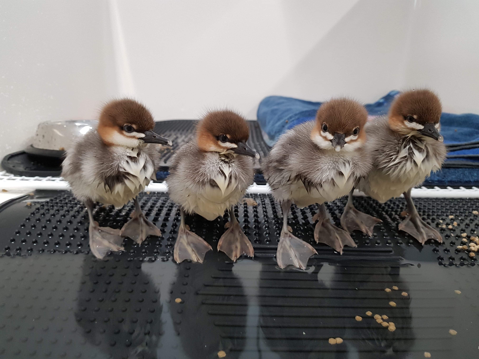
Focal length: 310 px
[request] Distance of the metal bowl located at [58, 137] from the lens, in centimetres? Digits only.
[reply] 39.1
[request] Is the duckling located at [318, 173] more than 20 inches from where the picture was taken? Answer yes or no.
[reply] no
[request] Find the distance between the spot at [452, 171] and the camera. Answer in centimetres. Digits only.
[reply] 37.4
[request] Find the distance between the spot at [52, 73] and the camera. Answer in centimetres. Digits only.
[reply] 44.3
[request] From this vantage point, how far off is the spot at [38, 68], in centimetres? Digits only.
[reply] 42.1
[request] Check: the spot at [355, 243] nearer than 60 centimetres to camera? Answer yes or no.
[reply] yes
